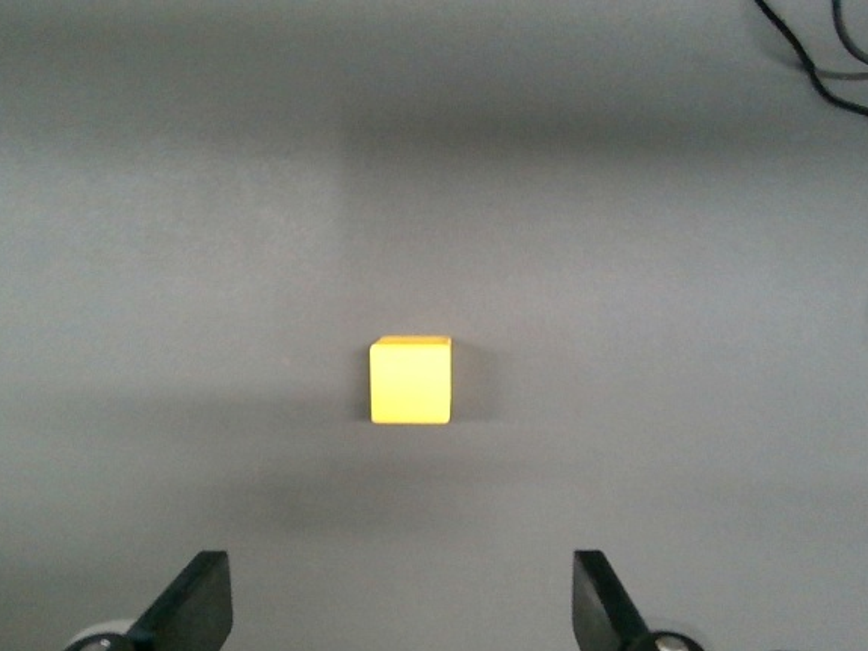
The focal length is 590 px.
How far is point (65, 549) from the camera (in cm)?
44.8
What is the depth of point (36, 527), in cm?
44.6
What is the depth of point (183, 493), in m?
0.44
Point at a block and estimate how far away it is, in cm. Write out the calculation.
Pixel: (409, 363)
Endpoints: (370, 379), (450, 379)
Apparent span = 450 − 370 = 80 px
Real span ≈ 4.9 cm
Distance from the camera = focal length × real span ÷ apparent span = 590 × 4.9 ÷ 80 = 36.1 cm
